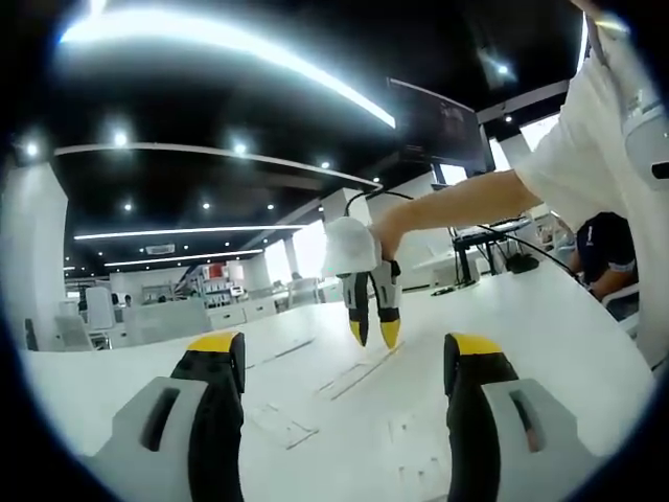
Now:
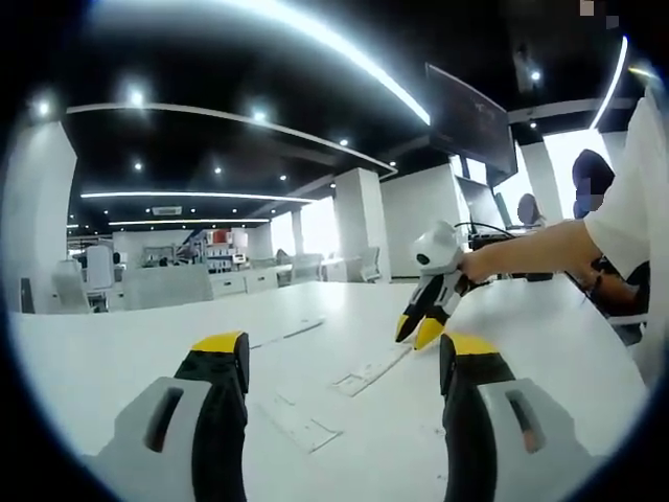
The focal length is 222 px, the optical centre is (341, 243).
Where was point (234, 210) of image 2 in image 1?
[227, 244]
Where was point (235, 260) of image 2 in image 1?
[233, 293]
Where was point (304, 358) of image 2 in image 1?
[292, 372]
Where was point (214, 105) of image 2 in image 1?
[196, 141]
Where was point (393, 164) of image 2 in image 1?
[377, 180]
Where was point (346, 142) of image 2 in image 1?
[327, 165]
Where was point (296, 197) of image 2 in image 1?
[286, 224]
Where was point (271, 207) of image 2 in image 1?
[262, 237]
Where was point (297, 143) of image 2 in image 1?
[280, 171]
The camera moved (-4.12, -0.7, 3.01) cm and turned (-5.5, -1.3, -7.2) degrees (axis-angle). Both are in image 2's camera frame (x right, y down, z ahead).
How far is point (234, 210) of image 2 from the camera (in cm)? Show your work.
Same point in image 1: (227, 244)
Lens distortion: too large to triangulate
Depth by eye ~ 551.9 cm
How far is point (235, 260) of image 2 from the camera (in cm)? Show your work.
Same point in image 1: (233, 293)
Lens distortion: too large to triangulate
Depth by eye ~ 495.3 cm
